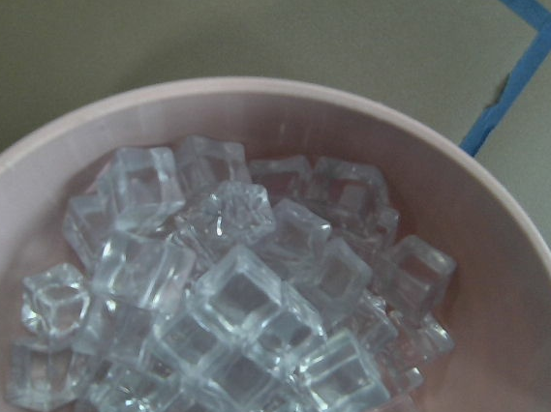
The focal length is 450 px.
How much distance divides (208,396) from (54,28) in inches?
6.48

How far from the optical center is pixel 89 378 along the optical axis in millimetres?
156

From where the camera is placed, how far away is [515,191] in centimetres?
22.2

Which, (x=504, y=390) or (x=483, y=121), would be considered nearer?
(x=504, y=390)

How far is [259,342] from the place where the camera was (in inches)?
6.15

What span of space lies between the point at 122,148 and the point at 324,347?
0.321 feet

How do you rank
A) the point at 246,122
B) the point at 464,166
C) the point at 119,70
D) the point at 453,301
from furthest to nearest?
the point at 119,70 > the point at 453,301 > the point at 246,122 > the point at 464,166

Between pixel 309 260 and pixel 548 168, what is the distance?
14.0cm

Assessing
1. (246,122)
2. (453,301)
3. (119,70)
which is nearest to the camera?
(246,122)

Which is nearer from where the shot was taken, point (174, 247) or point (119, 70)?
point (174, 247)

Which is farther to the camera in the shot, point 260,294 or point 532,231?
point 260,294

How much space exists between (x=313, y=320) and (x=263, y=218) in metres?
0.04

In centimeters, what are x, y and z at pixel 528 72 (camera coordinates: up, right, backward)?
(6.3, 11.9, -21.4)

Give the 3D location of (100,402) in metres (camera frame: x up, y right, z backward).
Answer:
(-0.070, -0.062, -0.155)

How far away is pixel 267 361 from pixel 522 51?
0.596 ft

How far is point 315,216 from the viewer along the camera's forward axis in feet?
0.54

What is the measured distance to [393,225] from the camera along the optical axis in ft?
0.57

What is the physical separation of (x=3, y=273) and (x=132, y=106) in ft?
0.28

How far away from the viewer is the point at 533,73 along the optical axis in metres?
0.21

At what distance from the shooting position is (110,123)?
11.6 cm

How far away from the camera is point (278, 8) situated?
0.20 m

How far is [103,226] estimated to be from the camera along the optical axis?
0.15m

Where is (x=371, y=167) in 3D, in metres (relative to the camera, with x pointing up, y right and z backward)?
(0.013, 0.034, -0.159)
